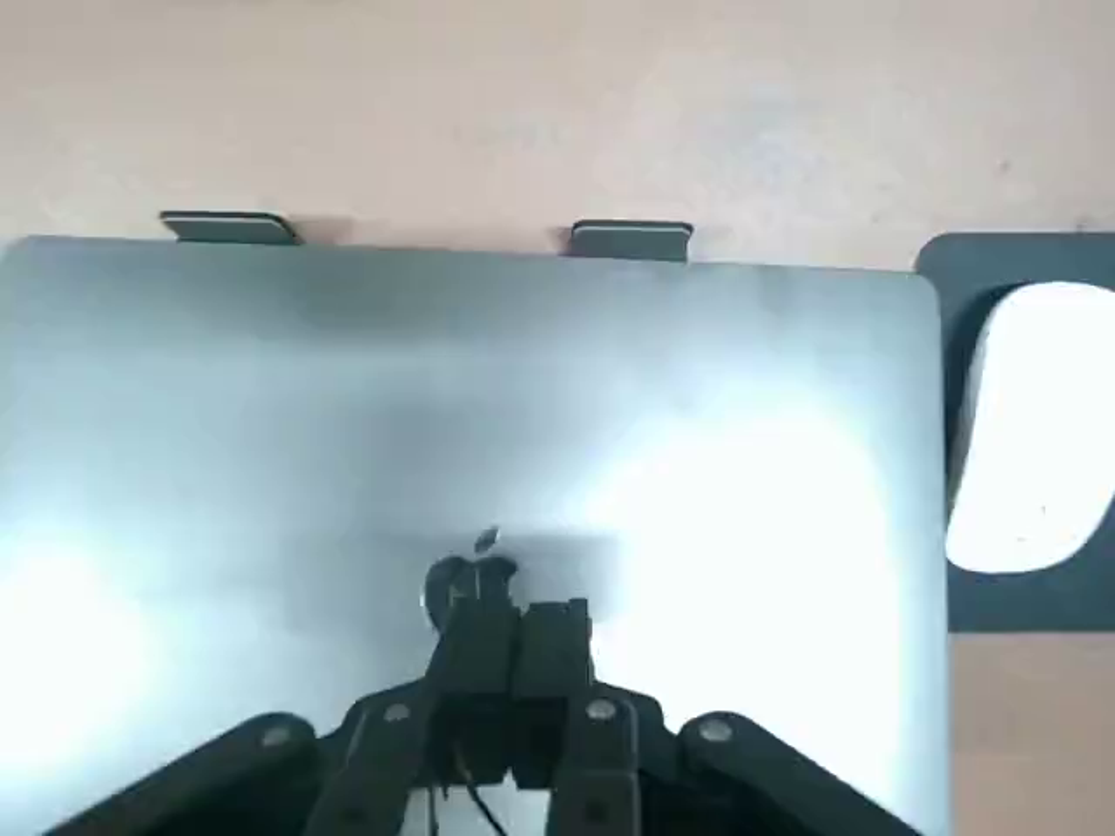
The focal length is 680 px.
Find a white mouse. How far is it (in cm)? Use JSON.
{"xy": [1035, 427], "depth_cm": 23.7}
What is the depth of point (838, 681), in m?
0.21
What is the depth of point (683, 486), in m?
0.21
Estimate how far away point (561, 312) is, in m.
0.22
